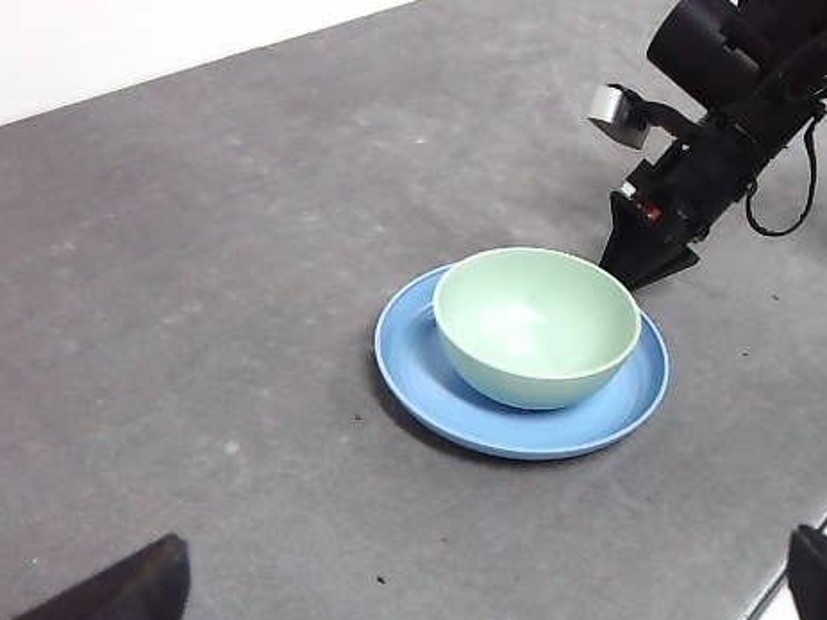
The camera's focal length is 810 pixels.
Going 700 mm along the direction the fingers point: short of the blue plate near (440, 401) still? Nope.
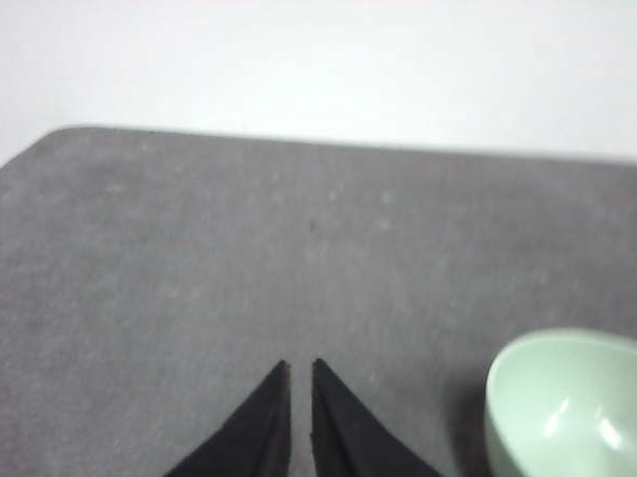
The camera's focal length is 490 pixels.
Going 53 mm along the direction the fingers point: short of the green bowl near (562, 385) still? Yep.
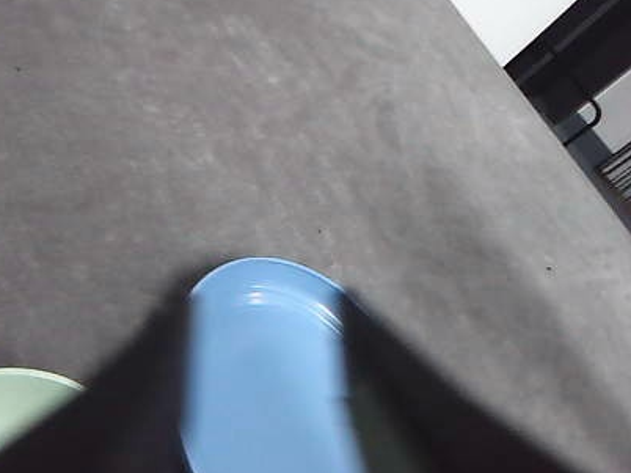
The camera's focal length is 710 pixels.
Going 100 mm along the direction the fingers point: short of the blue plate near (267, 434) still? Yep.
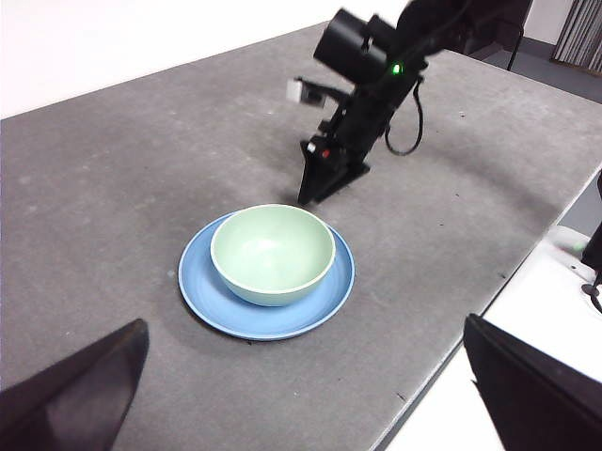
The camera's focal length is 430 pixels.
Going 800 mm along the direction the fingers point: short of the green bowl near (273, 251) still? Nope.
